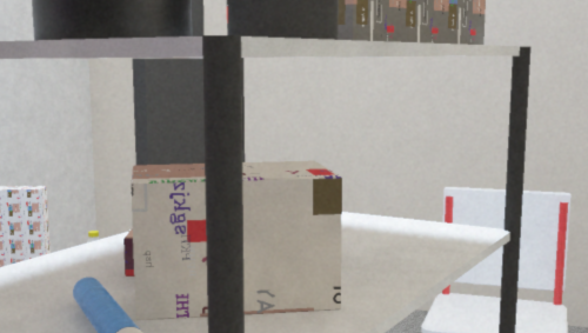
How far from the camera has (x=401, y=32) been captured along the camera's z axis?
20.05 inches

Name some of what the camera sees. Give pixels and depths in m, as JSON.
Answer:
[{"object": "marker", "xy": [113, 324], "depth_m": 0.362}, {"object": "box", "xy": [273, 239], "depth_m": 0.422}]

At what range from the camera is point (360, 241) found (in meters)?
0.598

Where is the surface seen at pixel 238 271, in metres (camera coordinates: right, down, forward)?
(-0.020, 0.037, 0.278)

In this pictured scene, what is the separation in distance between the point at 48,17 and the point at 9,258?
1837 mm

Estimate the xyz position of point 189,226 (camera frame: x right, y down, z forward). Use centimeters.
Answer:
(-5.5, 3.2, 41.2)

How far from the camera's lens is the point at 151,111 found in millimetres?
2031

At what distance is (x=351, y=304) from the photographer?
44.5 centimetres

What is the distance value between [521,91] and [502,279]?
15.2cm

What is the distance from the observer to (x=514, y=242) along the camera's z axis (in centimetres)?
63.5

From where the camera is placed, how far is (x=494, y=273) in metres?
2.801

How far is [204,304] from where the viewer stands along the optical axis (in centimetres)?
41.9

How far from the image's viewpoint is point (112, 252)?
0.563m
